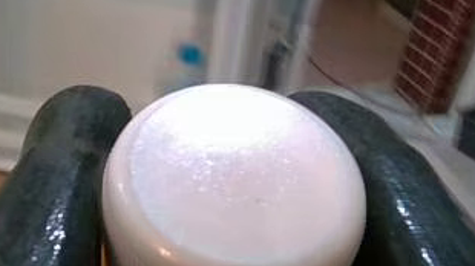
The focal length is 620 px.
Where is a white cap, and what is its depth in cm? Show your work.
Location: (233, 193)
Edges: (106, 227), (363, 227)
Apparent span = 363 - 106 = 257 px
Real span ≈ 2.7 cm
Depth = focal length * real span / apparent span = 620 * 2.7 / 257 = 6.5 cm
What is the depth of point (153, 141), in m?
0.070
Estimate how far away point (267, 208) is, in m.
0.064
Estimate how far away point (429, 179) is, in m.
0.069
